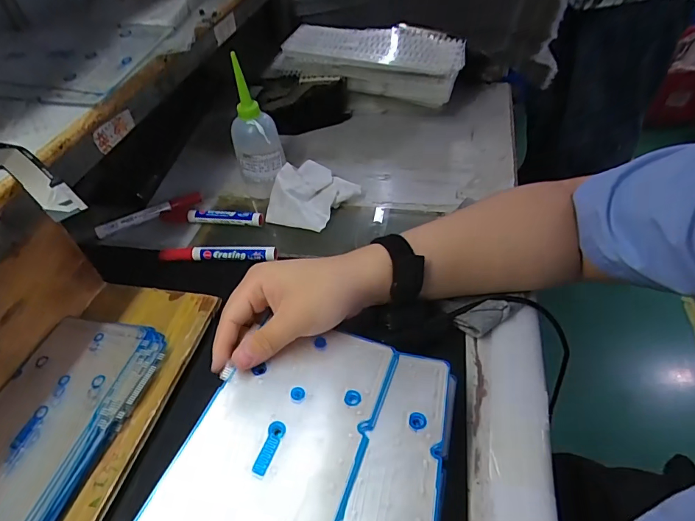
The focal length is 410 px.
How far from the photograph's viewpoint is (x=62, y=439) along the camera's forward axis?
30.8 cm

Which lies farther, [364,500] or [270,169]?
[270,169]

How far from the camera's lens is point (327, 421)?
0.951ft

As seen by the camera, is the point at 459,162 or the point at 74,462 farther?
the point at 459,162

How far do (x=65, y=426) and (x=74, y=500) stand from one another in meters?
0.055

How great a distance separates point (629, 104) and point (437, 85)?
1.078 m

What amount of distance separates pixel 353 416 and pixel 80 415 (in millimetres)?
223

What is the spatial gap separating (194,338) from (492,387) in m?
0.272

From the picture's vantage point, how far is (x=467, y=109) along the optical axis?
69.6cm

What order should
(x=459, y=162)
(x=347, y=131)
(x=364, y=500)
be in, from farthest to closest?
(x=347, y=131) > (x=459, y=162) > (x=364, y=500)

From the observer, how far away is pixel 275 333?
1.026 ft

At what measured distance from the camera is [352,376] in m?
0.314

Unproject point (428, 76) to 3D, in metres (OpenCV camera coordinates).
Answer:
(0.116, -0.267, 0.612)

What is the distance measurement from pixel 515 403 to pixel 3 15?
73.3 cm

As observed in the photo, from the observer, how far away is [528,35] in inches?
30.30

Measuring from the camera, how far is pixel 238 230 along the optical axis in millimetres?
527

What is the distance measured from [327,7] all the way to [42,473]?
0.871m

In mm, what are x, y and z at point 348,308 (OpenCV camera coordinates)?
(0, 39, 337)

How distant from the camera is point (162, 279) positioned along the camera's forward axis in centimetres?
55.3

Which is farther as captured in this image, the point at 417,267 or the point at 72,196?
the point at 417,267

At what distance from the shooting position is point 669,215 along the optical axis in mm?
297

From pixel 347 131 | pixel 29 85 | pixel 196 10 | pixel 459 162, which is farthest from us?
pixel 347 131

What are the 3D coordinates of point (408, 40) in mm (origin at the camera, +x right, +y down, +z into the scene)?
(95, -348, 665)
